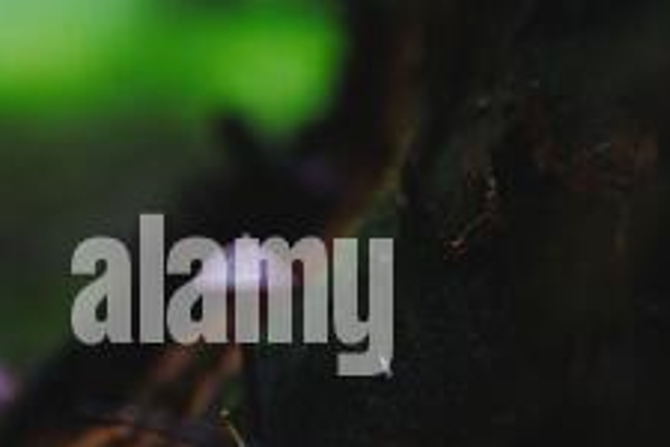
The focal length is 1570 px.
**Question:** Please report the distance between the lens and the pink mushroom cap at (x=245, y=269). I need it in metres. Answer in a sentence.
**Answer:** Measured from the camera, the pink mushroom cap at (x=245, y=269) is 0.265 metres away.

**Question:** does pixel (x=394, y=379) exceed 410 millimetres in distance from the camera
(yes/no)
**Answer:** No

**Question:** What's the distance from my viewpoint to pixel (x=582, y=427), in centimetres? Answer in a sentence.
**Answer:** The estimated depth of pixel (x=582, y=427) from the camera is 20.4 centimetres.

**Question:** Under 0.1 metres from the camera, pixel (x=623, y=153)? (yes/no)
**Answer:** No

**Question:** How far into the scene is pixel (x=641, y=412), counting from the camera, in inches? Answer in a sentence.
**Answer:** Measured from the camera, pixel (x=641, y=412) is 7.9 inches away.

